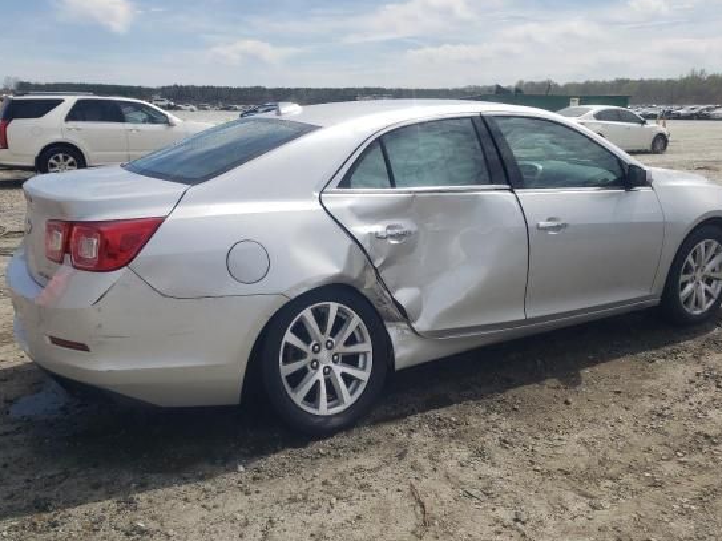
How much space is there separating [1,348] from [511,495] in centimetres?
339

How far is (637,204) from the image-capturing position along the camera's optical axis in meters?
4.48

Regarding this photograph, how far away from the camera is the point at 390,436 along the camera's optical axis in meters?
3.48

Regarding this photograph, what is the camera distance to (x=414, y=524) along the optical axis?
110 inches

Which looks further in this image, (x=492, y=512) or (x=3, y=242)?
(x=3, y=242)

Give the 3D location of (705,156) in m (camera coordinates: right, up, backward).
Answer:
(9.82, 3.26, -20.00)

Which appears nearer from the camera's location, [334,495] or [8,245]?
[334,495]

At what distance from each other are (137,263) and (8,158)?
37.7 ft

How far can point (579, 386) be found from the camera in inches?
161

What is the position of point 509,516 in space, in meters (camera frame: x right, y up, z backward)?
(0.60, -1.00, -2.85)

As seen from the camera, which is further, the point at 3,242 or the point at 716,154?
the point at 716,154

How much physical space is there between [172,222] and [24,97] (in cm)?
1175

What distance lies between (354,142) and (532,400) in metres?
1.72

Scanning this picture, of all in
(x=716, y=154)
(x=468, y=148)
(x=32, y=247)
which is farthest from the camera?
(x=716, y=154)

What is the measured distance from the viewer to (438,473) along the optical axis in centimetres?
315

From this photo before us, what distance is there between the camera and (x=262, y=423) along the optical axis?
3608 mm

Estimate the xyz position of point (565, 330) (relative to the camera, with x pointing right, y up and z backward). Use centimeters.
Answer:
(146, -43, -500)

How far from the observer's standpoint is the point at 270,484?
3073 millimetres

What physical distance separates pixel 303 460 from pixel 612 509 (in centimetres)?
136

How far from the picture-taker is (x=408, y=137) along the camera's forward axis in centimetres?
375

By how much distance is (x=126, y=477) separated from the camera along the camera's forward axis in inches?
122

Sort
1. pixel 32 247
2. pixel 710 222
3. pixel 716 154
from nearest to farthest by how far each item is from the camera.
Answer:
1. pixel 32 247
2. pixel 710 222
3. pixel 716 154

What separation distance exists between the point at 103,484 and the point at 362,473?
114cm
